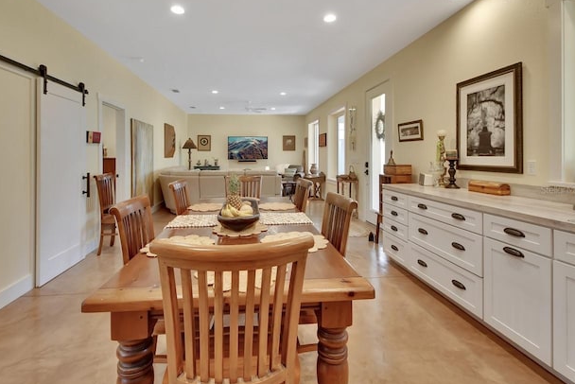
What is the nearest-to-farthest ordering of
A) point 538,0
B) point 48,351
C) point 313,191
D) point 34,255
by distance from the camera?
point 48,351 < point 538,0 < point 34,255 < point 313,191

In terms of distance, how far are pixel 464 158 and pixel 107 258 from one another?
4014 mm

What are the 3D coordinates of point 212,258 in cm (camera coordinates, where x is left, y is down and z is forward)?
(17, 15, 70)

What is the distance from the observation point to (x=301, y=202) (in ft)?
8.63

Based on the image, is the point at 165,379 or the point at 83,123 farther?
the point at 83,123

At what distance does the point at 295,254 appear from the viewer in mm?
775

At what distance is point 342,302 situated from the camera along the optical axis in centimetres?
107

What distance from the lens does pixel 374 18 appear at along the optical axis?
323 centimetres

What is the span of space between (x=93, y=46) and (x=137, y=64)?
0.92m

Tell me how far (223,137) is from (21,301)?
25.9 ft

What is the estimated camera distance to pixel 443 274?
248 cm

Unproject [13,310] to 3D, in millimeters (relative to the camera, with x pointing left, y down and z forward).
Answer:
(2090, 906, 2368)

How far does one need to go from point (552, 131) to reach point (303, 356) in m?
2.25

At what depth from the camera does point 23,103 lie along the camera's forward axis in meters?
2.61

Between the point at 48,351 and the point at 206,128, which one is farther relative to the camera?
the point at 206,128

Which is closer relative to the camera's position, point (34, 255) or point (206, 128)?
point (34, 255)

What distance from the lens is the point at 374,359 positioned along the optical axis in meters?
1.84

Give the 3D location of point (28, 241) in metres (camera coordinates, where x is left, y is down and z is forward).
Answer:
(2.27, 0.44, 2.72)

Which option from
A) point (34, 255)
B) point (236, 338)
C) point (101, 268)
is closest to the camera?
point (236, 338)

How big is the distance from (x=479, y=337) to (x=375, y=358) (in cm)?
77

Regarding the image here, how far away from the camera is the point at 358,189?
5810 millimetres

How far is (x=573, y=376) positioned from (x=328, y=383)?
49.7 inches

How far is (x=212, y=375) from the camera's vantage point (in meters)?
0.87
